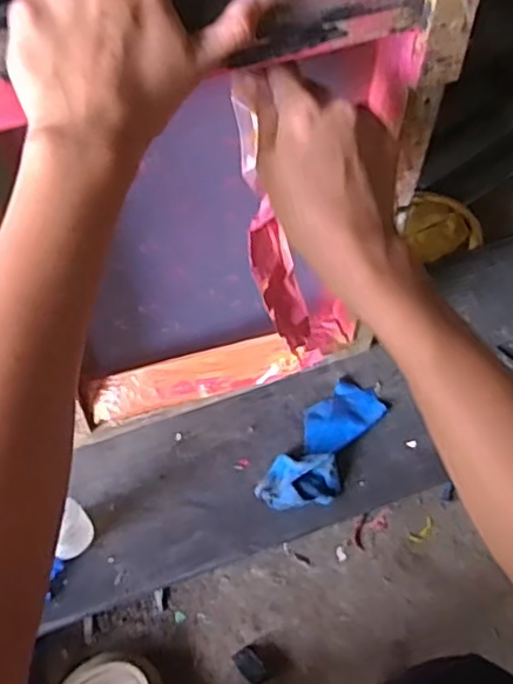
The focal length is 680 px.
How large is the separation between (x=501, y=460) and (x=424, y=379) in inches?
1.95

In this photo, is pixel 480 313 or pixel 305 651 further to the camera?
pixel 480 313

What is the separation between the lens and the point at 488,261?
742mm

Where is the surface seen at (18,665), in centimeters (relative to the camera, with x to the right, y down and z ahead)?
(-7.7, 10.3, 23.4)

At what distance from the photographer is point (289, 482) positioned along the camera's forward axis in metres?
0.618

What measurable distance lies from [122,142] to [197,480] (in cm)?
40.3

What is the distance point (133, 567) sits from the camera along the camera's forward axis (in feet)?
1.980

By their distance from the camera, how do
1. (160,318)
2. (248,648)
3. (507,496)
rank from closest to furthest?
(507,496) < (160,318) < (248,648)

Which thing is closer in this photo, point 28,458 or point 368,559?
point 28,458

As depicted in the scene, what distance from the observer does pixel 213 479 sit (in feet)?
2.068

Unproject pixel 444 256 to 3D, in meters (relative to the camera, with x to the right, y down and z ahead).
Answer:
(0.203, -0.095, 0.730)

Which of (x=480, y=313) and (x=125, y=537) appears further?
(x=480, y=313)

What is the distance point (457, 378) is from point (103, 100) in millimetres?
206

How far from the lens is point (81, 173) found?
273mm

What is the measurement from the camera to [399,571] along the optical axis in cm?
67.0

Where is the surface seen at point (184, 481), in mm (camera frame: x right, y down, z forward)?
(-65, 122, 630)

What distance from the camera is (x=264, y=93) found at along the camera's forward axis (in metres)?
0.347

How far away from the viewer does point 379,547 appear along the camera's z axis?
2.227ft

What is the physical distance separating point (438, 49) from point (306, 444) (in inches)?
15.19

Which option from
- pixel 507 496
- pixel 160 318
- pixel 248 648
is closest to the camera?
pixel 507 496

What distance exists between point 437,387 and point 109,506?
37.7 cm

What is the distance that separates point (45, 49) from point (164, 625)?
0.530 meters

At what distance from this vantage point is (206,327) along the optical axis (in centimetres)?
57.7
